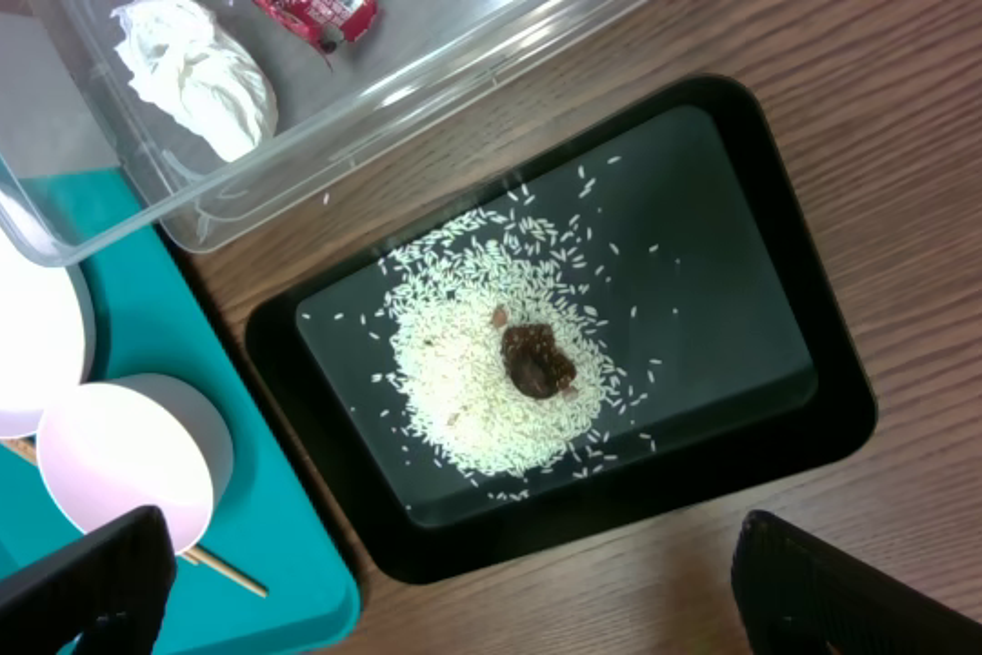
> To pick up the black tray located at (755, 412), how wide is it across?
0.197 m.
